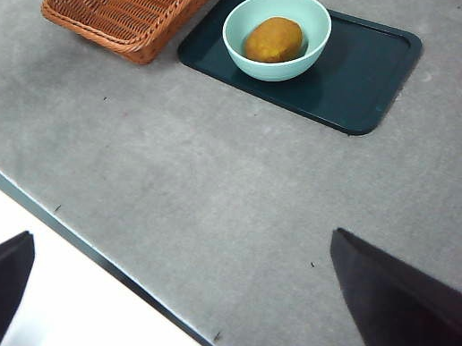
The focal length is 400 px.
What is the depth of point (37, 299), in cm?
39.9
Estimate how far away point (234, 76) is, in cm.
50.4
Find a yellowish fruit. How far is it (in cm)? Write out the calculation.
Position in the image: (272, 39)
Opposite edges: (245, 40), (303, 40)
Size in pixels = 303 - 245 = 58 px
Actual size: about 6.5 cm
Distance from the camera = focal length * actual size / size in pixels = 400 * 6.5 / 58 = 44.8 cm
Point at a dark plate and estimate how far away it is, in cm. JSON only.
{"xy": [367, 84], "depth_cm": 46.0}
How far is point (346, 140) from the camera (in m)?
0.43
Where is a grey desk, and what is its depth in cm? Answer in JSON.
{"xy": [184, 200], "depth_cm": 42.6}
